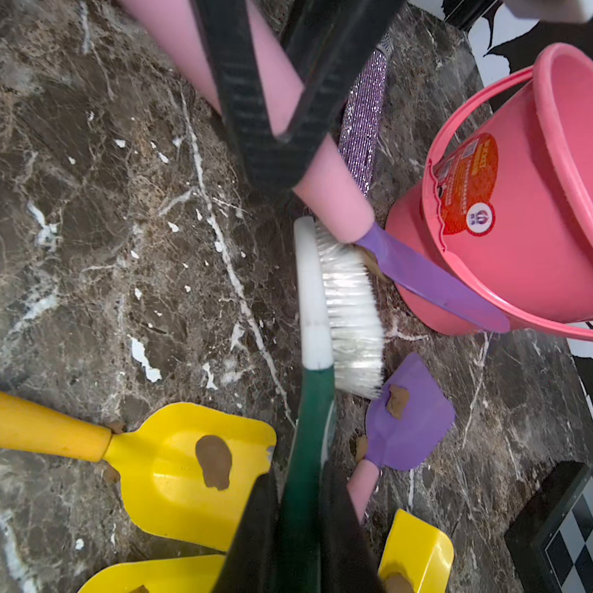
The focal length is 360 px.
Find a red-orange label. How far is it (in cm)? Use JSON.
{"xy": [464, 172], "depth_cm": 28.4}
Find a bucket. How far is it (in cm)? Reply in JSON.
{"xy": [548, 213], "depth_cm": 22.6}
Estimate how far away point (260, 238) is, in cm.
30.2
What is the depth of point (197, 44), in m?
0.085
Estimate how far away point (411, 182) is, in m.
0.431
